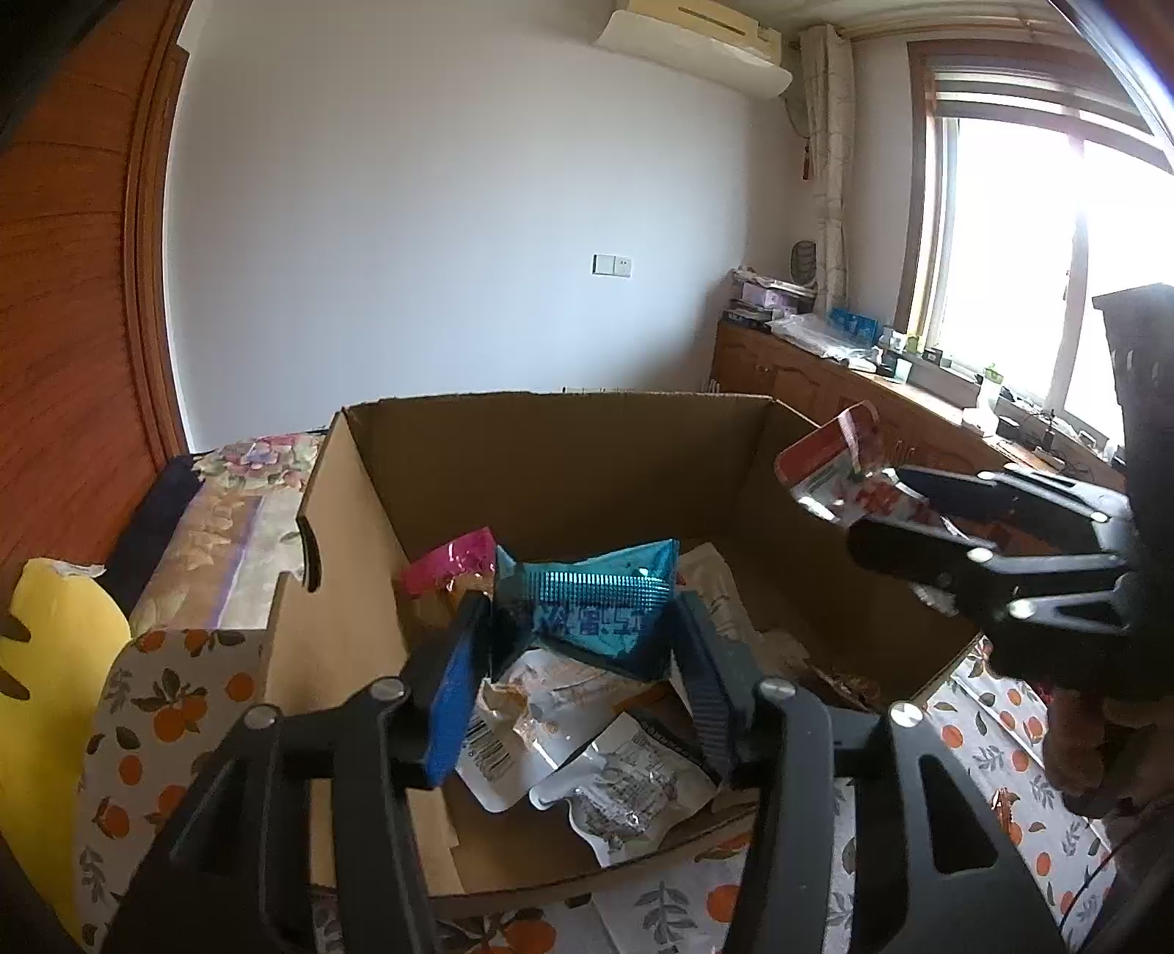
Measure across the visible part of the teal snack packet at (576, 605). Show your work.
Real span ≈ 4.2 cm
Edge pixels: (495, 602), (661, 610)
Span in the image = √((661 - 495)² + (610 - 602)²) = 166 px
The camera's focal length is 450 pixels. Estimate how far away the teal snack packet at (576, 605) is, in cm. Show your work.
Depth = focal length × real span / span in the image = 450 × 4.2 / 166 = 11.4 cm
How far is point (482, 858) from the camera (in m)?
0.139
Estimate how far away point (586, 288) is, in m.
1.754
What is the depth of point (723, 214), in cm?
173.6
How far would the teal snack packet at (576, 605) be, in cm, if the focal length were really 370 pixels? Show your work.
Depth = focal length × real span / span in the image = 370 × 4.2 / 166 = 9.4 cm
